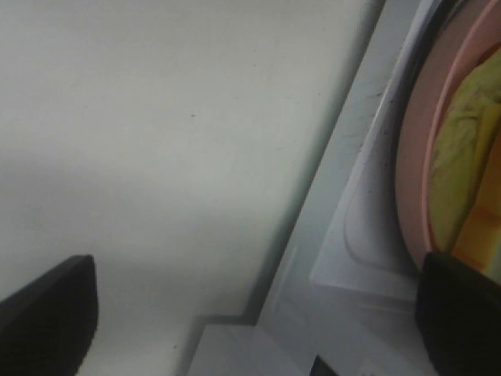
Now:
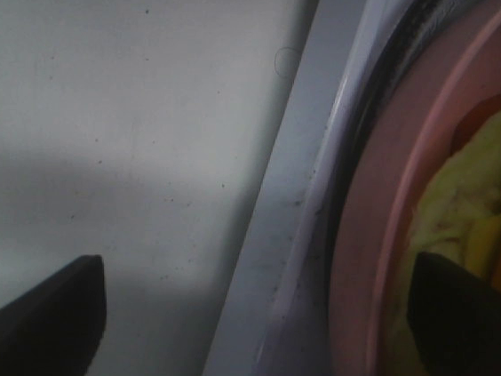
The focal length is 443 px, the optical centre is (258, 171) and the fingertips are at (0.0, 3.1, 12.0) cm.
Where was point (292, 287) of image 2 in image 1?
[371, 146]
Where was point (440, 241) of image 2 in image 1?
[465, 117]
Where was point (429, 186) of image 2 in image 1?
[463, 82]
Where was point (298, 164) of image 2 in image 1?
[380, 72]
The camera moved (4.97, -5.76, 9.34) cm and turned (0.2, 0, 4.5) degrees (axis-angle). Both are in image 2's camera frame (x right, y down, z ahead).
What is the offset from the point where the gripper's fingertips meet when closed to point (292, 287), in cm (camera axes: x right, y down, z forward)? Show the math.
Same point in image 1: (371, 146)
Lens distortion: small
With the camera's turn undone = (371, 146) rotated by (-0.2, 0, -4.5) degrees = (369, 139)
Disparity in y = 139 − 287 = -148 px
Pixels from centre = 139 − 171 = -32 px
Depth = (focal length × move down − pixels from centre × move ahead) / disparity = (443 × (-5.76) − (-32) × 9.34) / (-148) = (-2551.68 − (-298.88)) / (-148) = -2252.8 / (-148) = 15.2 cm
Right of the camera = (x − centre x) × depth / focal length = (292 − 258) × 15.2 / 443 = 1.2 cm
Down from the camera = (y − centre y) × depth / focal length = (287 − 171) × 15.2 / 443 = 4.0 cm
Offset = (right, down, depth) − fingertips = (1.2, 4.0, 15.2) − (0.0, 3.1, 12.0) = (1.2, 0.9, 3.2) cm
If I closed now, would that point be between the fingertips? no
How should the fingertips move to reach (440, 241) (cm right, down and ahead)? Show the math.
Same point in image 1: (465, 117)
Lens distortion: small
With the camera's turn undone = (465, 117) rotated by (-0.2, 0, -4.5) degrees = (460, 103)
Disparity in y = 103 − 241 = -138 px
Pixels from centre = 103 − 171 = -68 px
Depth = (focal length × move down − pixels from centre × move ahead) / disparity = (443 × (-5.76) − (-68) × 9.34) / (-138) = (-2551.68 − (-635.12)) / (-138) = -1916.56 / (-138) = 13.9 cm
Right of the camera = (x − centre x) × depth / focal length = (440 − 258) × 13.9 / 443 = 5.7 cm
Down from the camera = (y − centre y) × depth / focal length = (241 − 171) × 13.9 / 443 = 2.2 cm
Offset = (right, down, depth) − fingertips = (5.7, 2.2, 13.9) − (0.0, 3.1, 12.0) = (5.7, -0.9, 1.9) cm
If I closed now, would that point be between the fingertips? no
